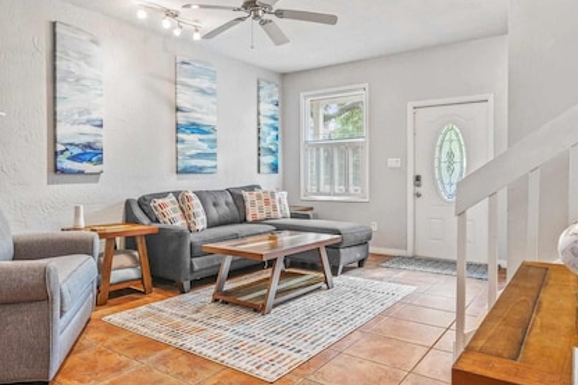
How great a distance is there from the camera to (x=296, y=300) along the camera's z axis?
138 inches

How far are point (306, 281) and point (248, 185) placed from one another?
7.37 ft

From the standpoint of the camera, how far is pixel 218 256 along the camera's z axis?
4064 mm

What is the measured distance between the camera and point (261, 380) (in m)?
2.20

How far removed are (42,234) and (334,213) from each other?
4.01 metres

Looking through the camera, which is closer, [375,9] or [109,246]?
[109,246]

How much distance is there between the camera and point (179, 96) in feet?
15.8

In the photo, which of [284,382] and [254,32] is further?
[254,32]

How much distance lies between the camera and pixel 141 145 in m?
4.45

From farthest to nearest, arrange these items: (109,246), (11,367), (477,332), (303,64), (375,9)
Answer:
(303,64) > (375,9) > (109,246) > (11,367) > (477,332)

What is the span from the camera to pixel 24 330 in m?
1.96

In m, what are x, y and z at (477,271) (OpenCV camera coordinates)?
(1.95, 0.82, 4.76)

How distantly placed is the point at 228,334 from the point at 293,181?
3911mm

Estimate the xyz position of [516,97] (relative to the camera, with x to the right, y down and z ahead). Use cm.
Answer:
(145, -61, 291)

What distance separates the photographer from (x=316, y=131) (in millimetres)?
6368

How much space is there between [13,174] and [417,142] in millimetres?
4398

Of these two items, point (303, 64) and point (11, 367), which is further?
point (303, 64)

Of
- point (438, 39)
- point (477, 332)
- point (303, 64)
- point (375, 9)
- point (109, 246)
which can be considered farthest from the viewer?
point (303, 64)

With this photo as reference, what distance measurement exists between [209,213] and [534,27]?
336 centimetres

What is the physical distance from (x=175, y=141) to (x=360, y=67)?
269cm

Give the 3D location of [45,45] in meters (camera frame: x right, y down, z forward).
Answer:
(-2.10, -1.27, 3.53)

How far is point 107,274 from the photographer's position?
342cm

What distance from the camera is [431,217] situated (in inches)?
213
